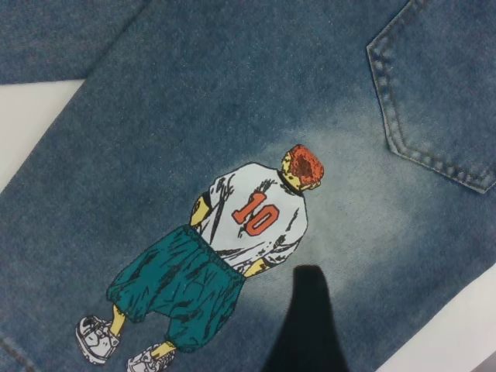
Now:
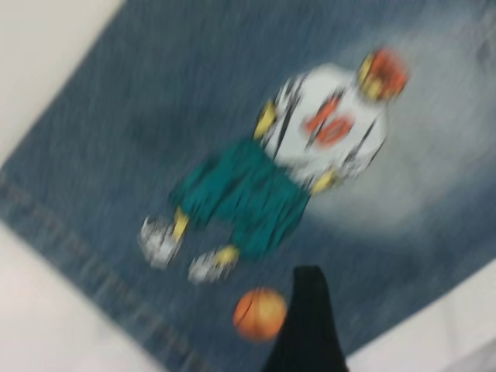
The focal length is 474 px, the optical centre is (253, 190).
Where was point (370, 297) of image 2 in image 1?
out of view
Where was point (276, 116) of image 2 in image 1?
[210, 206]
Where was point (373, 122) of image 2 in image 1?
[297, 211]
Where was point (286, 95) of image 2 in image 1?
[218, 188]
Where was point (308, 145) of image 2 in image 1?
[240, 233]
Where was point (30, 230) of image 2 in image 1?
out of view
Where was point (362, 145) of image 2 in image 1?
[288, 232]
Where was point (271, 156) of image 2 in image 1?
[207, 242]
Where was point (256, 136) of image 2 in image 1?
[193, 223]
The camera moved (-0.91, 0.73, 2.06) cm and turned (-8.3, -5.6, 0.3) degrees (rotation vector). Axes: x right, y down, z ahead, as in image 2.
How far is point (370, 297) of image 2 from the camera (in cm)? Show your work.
Match in image 1: out of view, so can't triangulate
Depth ≈ 22.4 cm
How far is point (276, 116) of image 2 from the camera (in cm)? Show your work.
Match in image 1: (210, 206)
Lens distortion: small
Corrected for the turn = (210, 206) rotated by (8.3, 5.6, -0.3) degrees = (256, 137)
Shift in y = 137 - 116 = 21 px
Pixels from centre = 137 - 190 = -53 px
Depth = (focal length * move down - pixels from centre * move ahead) / shift = (474 * 0.73 - (-53) * 2.06) / 21 = (346.02 - (-109.18)) / 21 = 455.2 / 21 = 21.7 cm
